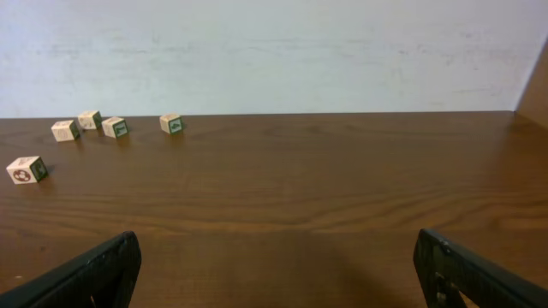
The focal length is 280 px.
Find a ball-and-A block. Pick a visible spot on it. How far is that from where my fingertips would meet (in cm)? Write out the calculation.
Where the fingertips would meet: at (270, 254), depth ≈ 9.5 cm
Ball-and-A block: at (27, 170), depth ≈ 39.3 cm
Forward = object depth - fingertip depth = 39.3 - 9.5 = 29.8 cm
Right of the fingertips ≈ -34.8 cm
Down from the fingertips ≈ -0.9 cm
Distance = √(forward² + right² + down²) = √(29.8² + (-34.8)² + (-0.9)²) = 45.8 cm
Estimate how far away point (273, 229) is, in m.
0.33
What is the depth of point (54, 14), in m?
0.51
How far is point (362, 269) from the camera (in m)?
0.28
